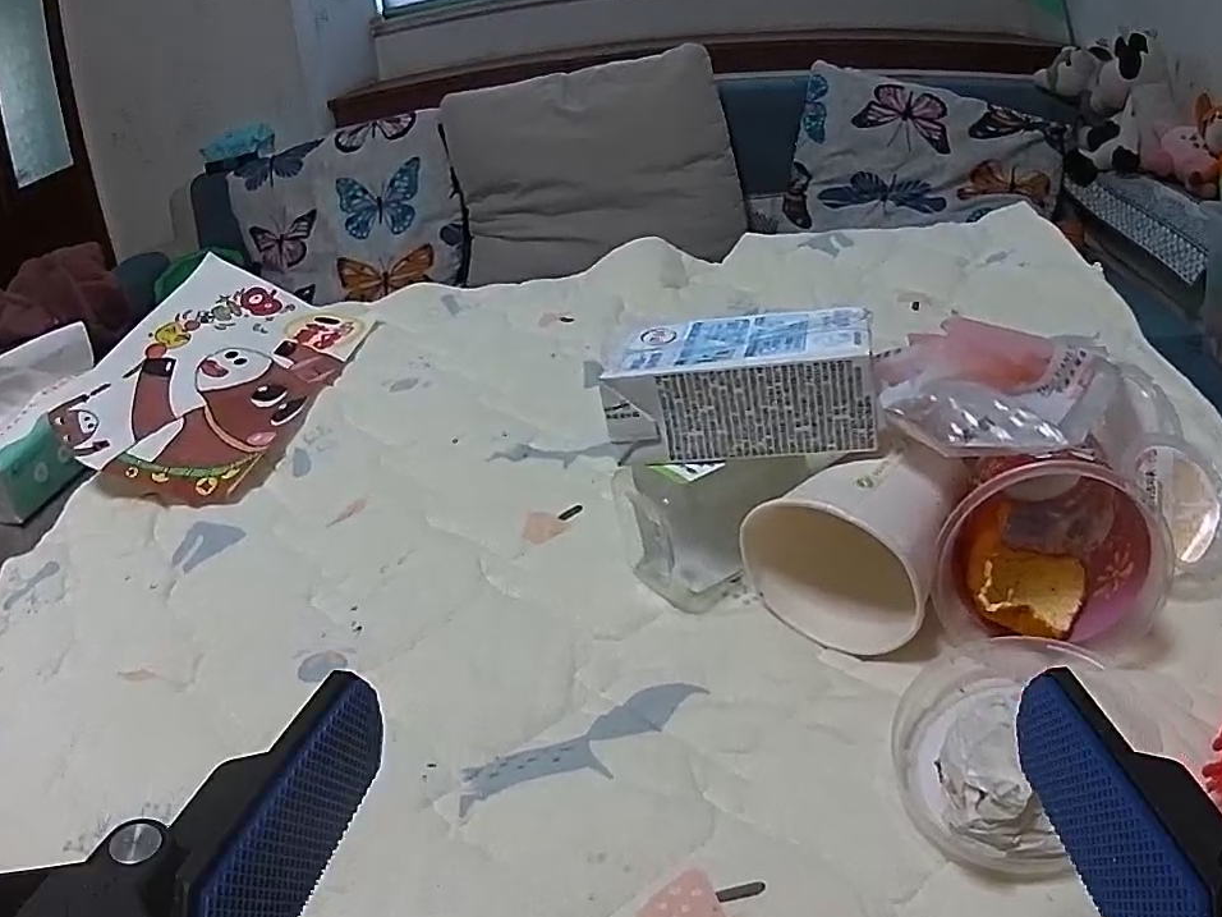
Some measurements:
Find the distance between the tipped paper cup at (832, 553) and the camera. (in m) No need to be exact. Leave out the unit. 0.29
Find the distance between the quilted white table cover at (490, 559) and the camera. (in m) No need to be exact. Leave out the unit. 0.36
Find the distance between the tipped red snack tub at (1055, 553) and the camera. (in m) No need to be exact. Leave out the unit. 0.29
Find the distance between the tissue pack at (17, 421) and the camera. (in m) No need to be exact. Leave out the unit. 0.43
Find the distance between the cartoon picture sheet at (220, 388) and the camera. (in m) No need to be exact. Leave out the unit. 0.50
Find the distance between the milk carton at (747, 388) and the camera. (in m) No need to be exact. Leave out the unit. 0.29
